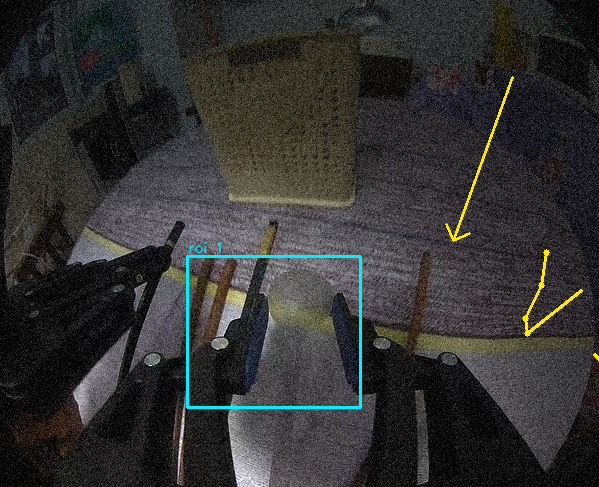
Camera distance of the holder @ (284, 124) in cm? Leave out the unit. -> 15.9
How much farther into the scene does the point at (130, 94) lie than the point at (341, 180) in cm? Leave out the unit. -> 31.8
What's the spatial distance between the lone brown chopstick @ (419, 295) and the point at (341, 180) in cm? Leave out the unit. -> 11.4
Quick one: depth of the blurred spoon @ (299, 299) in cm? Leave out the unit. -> 12.3
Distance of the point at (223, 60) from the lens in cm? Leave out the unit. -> 12.1
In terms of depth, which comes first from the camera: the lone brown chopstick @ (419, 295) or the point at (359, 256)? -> lone brown chopstick @ (419, 295)
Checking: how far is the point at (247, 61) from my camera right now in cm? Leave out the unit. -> 12.1
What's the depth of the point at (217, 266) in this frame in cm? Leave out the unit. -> 18.1
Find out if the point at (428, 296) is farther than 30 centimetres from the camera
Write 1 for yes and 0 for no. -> 0
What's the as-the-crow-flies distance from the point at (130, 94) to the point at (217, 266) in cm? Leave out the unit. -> 81.7
